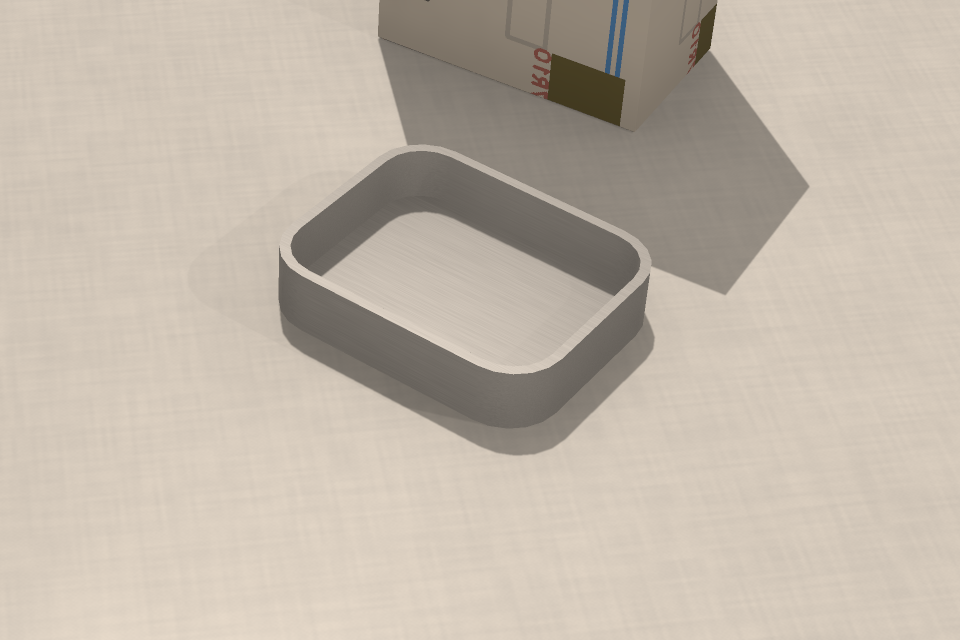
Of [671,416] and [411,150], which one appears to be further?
[411,150]

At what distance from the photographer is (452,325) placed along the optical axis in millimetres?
683

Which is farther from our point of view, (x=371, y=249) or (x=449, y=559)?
(x=371, y=249)

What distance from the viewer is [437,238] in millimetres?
712

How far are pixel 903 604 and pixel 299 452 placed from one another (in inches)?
6.47

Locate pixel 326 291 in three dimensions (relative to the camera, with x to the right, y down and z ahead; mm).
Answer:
(-43, -8, 666)

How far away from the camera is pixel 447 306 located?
689mm

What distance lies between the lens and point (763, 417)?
666 millimetres

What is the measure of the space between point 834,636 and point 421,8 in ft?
0.900

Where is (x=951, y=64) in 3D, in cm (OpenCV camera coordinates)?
(15.9, -8.6, 80.6)

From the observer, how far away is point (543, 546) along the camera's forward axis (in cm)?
62.3

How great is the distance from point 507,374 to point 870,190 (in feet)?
0.545

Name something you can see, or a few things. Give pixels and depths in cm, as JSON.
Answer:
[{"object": "tray", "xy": [464, 284], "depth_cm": 69.7}]

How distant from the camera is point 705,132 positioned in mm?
767

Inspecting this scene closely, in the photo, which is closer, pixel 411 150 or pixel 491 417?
pixel 491 417

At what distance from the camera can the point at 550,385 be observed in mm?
651

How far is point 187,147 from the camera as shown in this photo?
0.744 metres

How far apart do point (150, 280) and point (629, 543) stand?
6.56 inches
